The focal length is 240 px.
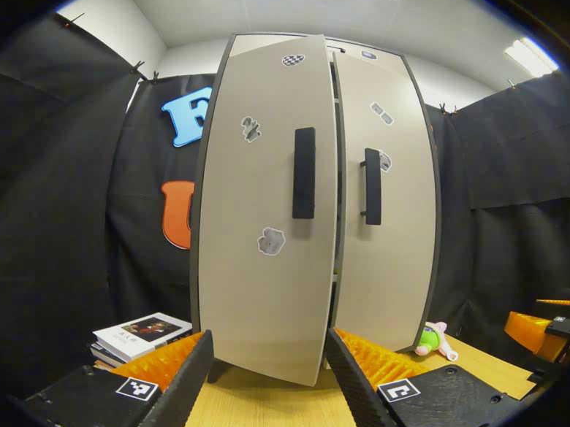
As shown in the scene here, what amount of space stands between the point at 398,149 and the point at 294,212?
255mm

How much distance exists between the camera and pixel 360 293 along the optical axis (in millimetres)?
351

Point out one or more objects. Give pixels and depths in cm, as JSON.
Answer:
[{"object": "black handle", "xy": [304, 172], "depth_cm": 32.8}]

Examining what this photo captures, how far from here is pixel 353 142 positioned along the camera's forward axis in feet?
1.157

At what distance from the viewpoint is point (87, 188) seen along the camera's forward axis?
0.659 metres

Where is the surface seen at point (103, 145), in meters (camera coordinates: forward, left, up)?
(0.715, 0.743, 0.342)

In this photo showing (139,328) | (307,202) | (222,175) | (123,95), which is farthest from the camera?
(123,95)

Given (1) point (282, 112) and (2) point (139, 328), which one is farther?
(2) point (139, 328)

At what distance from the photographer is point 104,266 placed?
0.741 meters

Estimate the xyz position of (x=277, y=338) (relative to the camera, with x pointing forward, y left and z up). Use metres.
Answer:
(0.319, 0.011, -0.222)

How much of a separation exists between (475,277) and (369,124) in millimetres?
1098

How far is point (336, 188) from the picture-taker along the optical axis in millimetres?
321

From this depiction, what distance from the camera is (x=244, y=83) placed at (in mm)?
417

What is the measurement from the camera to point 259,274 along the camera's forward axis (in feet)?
1.146

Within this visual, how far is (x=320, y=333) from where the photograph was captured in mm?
292

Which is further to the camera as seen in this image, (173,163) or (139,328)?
(173,163)

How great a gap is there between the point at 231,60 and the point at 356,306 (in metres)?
0.670

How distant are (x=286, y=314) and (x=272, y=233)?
14.3 centimetres
